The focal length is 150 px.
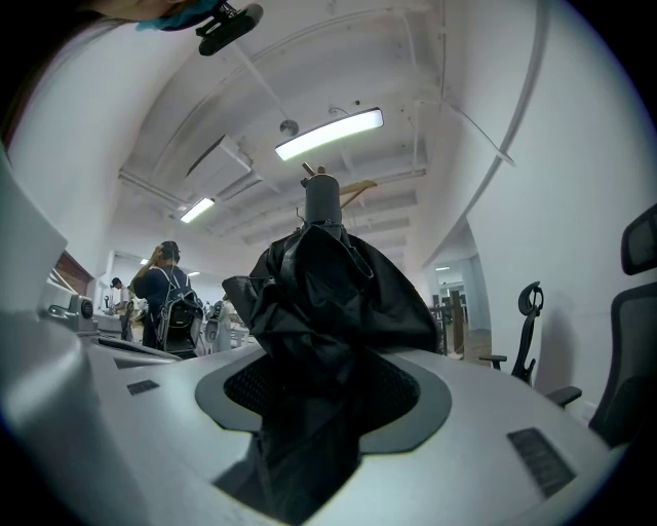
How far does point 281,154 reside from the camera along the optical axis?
4.925 feet

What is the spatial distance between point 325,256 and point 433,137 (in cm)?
280.9

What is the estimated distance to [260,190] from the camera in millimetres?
2625

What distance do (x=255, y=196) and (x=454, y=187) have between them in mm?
3319

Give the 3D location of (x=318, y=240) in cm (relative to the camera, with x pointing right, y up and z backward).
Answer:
(-0.6, 1.4, -9.5)

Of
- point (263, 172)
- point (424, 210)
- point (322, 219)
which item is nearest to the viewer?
point (322, 219)

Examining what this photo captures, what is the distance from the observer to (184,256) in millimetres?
2995

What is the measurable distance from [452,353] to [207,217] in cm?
560.0

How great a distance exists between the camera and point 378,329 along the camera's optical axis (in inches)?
3.00

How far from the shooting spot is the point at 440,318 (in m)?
2.357

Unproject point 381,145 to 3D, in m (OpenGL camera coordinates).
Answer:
(0.822, 1.805, -1.986)

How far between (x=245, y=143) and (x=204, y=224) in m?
2.757

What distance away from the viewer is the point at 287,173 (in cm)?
235.0

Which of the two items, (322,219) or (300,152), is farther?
(300,152)

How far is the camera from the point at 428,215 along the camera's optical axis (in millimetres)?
2810

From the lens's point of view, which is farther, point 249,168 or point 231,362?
point 249,168

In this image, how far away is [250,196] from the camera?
2739 millimetres
